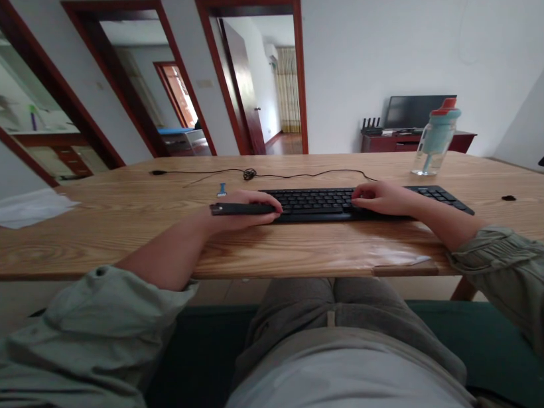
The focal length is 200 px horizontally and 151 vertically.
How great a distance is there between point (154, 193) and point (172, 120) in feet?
22.735

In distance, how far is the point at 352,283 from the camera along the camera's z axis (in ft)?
1.803

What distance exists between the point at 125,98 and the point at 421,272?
3370mm

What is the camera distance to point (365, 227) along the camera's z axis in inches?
13.11

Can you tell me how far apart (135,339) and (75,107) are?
2.855m

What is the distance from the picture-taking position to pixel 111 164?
2.810 m

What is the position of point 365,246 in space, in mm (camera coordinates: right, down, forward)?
(143, 86, 289)

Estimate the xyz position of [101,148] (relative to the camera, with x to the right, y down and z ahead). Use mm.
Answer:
(-1736, -764, 2584)

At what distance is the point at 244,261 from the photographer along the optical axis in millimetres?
301

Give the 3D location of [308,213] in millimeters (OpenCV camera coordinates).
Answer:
(72, 24, 382)

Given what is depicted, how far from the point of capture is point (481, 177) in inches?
18.60

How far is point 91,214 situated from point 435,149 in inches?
32.78

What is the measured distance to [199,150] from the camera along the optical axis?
520.9 centimetres

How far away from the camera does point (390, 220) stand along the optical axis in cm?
34.2

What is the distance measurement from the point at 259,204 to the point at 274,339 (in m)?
0.320

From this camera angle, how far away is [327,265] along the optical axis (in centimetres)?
26.9

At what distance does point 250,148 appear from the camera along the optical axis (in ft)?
9.439
